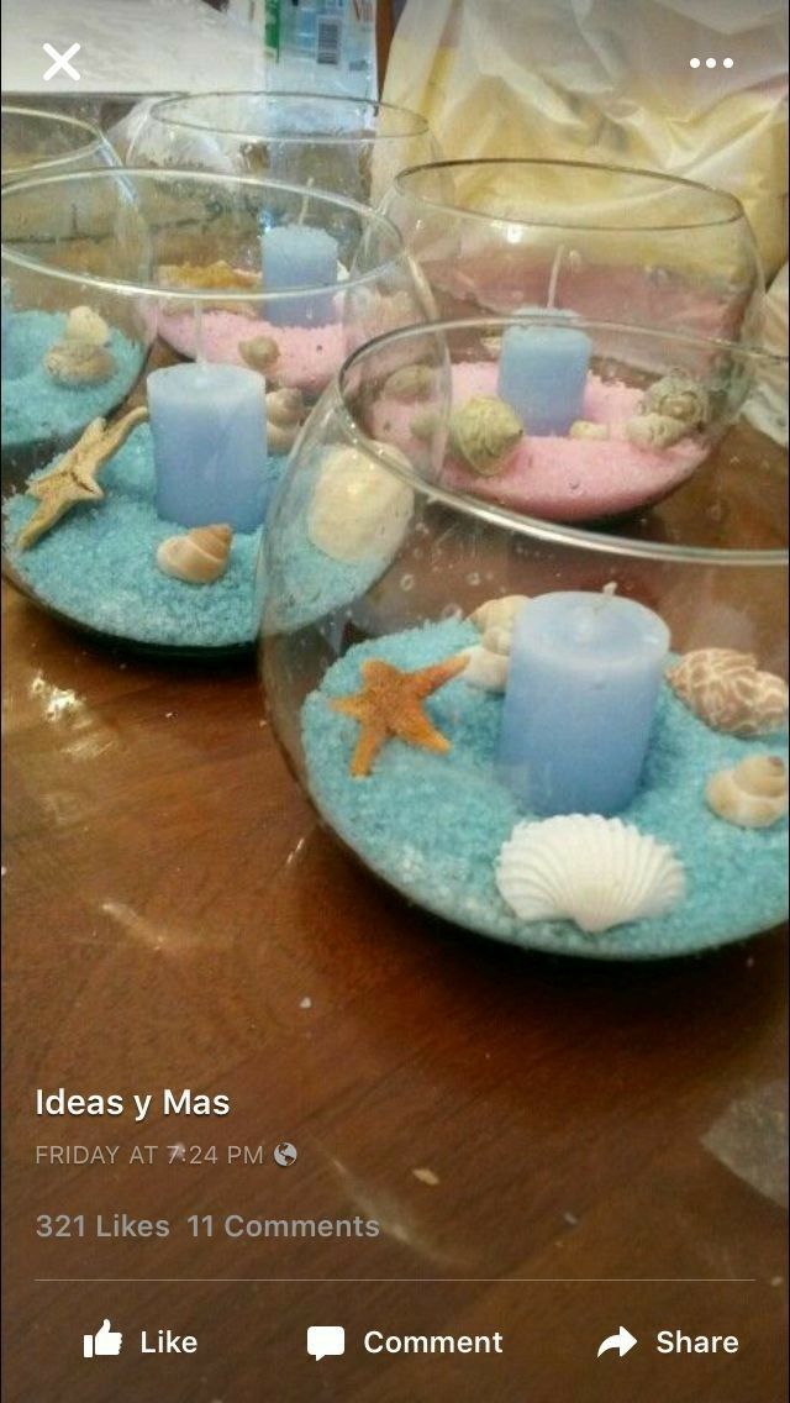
Q: Planning a pinch grasp: is the orange starfish at column 396, row 708 narrower than the 0.06 metres finger gap? Reply YES or NO.
A: YES
Q: Which would need a longer box to fit in, the round glass bowl at column 582, row 245 or the light blue candle at column 582, row 700? Tell me briefly.
A: my pick is the round glass bowl
Q: For my lab report, what is the width of the light blue candle at column 582, row 700? Measure in m. Tell me briefly.
A: 0.039 metres wide.
Q: How long is the small white shell at column 586, row 872, measured along its longest visible side? Measure in m. Tell me briefly.
A: About 0.047 metres, I think.
Q: Which is larger when measured along its greatest length, the clear glass bowl rim at column 565, row 164 or the small tan starfish at column 74, row 476? Tell me briefly.
A: That's the clear glass bowl rim.
Q: Find the real distance, not the image one, between the clear glass bowl rim at column 565, row 164 and the orange starfish at column 396, row 708. Measure in m. Tell me briefly.
A: Looks like 0.266 metres.
